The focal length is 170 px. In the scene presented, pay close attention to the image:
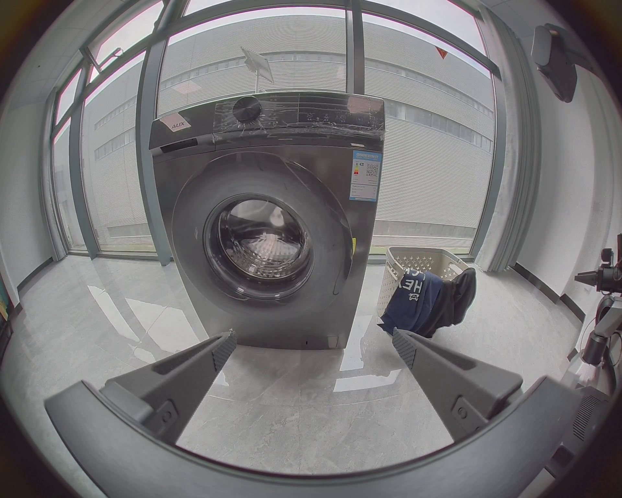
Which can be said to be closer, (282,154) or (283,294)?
(282,154)

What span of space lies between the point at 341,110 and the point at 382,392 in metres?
0.85

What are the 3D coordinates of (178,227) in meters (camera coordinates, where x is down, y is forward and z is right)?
(-0.058, 0.368, -0.350)

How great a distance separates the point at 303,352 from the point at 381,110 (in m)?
0.82

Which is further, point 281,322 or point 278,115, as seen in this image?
point 281,322

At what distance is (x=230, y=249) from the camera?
0.47 metres

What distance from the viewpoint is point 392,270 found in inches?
26.49

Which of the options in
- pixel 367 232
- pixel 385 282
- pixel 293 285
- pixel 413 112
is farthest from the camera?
pixel 413 112

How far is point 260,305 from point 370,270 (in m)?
0.93

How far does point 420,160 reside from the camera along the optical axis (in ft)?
3.44

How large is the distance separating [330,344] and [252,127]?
0.74 metres

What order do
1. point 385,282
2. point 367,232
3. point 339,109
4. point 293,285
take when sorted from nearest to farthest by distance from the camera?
point 339,109 → point 367,232 → point 293,285 → point 385,282

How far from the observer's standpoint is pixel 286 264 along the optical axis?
18.89 inches

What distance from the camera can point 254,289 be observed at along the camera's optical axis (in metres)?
0.50

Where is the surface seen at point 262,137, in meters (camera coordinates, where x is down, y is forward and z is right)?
(-0.233, 0.306, -0.104)

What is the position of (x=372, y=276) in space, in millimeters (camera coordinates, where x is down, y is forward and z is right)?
(192, 1162, 424)

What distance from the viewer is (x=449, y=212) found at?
121.3 cm

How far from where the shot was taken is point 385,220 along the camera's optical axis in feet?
4.06

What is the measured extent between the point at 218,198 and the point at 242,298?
1.023 feet

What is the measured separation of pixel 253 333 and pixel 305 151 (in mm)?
622

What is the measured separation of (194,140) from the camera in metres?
0.30

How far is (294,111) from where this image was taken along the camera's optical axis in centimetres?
28.4

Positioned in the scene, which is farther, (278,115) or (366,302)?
(366,302)
